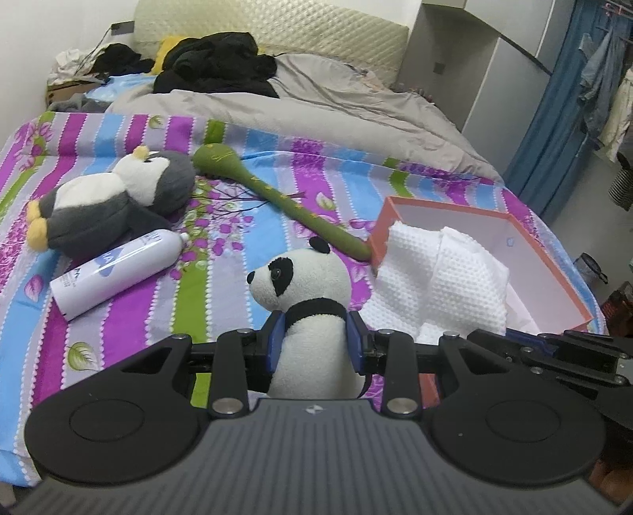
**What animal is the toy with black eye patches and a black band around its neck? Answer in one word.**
Panda

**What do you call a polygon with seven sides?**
A heptagon

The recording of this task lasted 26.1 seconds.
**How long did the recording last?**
The recording lasted 26.1 seconds.

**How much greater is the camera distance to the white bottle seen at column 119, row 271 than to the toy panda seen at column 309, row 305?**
17.8 centimeters

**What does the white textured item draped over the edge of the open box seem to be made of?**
It seems to be made of woven fabric.

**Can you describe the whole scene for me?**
A black gripper is holding a small panda toy over a bed or table covered with a colourful striped cloth. On the cloth are a grey and white plush toy, a white bottle, a long green object with a rounded end, and an open pink box with a white cloth draped over its edge. Behind it is a bed with rumpled grey bedding and dark clothing, with clothes hanging by a blue curtain on the right.

